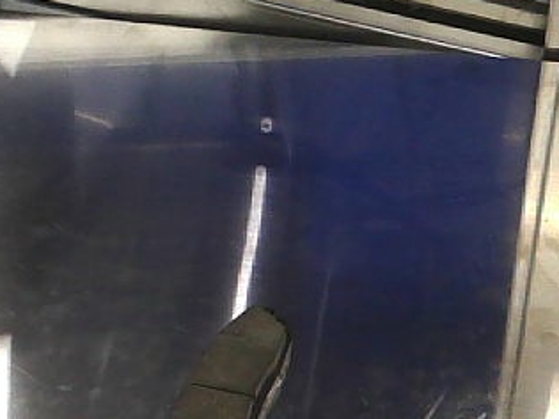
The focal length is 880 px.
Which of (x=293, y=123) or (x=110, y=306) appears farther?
(x=293, y=123)

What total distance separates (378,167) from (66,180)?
0.188 metres

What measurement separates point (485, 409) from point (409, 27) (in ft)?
1.195

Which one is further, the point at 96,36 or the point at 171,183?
the point at 96,36

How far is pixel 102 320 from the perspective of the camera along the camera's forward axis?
0.448 m

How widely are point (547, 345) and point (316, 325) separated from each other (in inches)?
4.48

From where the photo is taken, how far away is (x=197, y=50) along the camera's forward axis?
2.178 feet

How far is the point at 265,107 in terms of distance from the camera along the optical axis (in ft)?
1.968

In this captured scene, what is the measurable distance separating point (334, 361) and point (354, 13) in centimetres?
34.4

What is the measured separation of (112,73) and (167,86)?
44 millimetres

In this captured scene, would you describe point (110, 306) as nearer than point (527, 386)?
No

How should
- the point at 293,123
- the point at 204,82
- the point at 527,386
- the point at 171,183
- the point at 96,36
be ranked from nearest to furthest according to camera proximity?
1. the point at 527,386
2. the point at 171,183
3. the point at 293,123
4. the point at 204,82
5. the point at 96,36

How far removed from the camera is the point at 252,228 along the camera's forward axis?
0.500 metres

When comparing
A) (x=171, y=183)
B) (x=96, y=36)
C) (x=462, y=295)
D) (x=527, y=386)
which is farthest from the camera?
(x=96, y=36)

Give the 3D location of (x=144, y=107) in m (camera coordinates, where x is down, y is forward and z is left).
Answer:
(-0.068, 0.607, 0.089)

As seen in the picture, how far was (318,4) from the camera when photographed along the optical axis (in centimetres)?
68.2

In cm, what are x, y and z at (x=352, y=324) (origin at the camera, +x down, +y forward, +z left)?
(5.7, 43.5, -3.6)

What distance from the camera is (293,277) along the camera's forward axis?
0.464 metres

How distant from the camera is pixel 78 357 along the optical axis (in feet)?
1.410

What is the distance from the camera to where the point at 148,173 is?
1.801 feet

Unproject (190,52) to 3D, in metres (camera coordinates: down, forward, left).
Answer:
(-0.115, 0.662, 0.064)

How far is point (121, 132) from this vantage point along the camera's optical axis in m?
0.586

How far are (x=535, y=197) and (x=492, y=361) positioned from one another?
5.27 inches
